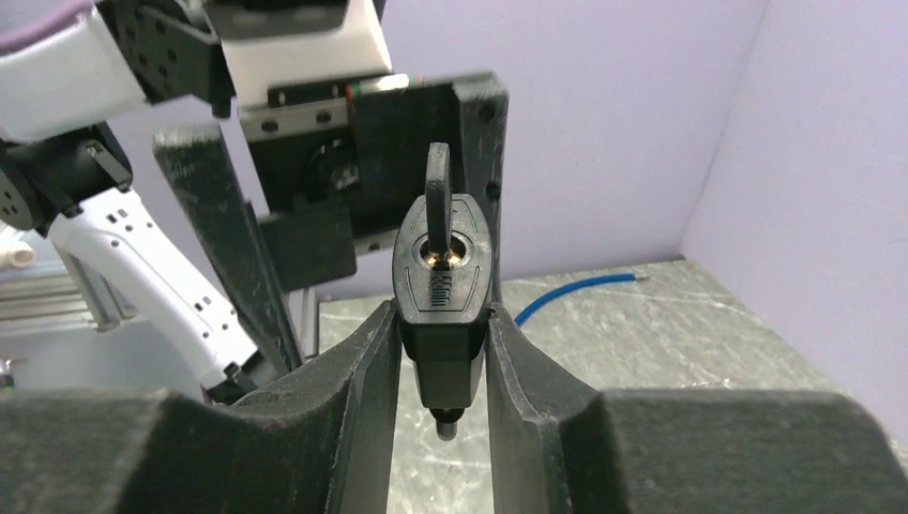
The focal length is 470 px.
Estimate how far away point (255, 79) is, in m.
0.16
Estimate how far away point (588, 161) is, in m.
0.77
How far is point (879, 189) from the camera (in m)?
0.58
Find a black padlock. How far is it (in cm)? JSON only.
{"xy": [442, 281], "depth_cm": 12.9}
